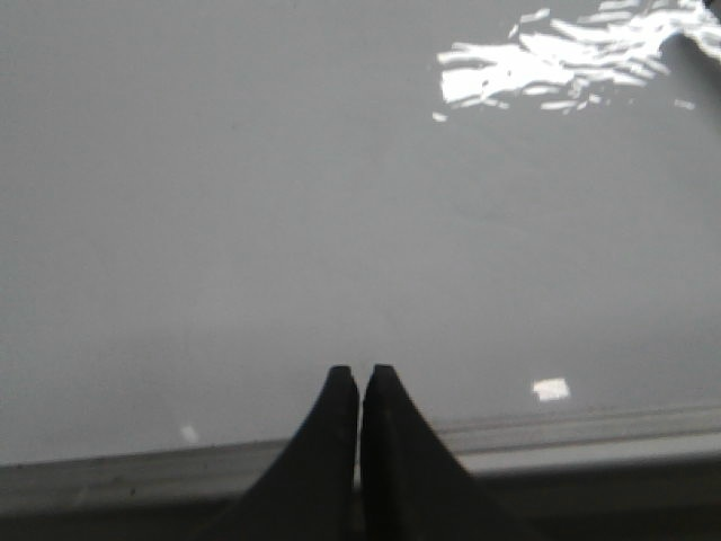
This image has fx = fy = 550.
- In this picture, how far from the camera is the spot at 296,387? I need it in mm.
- around 206mm
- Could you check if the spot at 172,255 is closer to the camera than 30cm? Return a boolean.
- true
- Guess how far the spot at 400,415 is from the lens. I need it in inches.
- around 3.6in
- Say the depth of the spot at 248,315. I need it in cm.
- around 21.3cm
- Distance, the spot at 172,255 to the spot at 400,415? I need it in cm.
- around 15.6cm
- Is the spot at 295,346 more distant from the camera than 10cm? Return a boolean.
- true
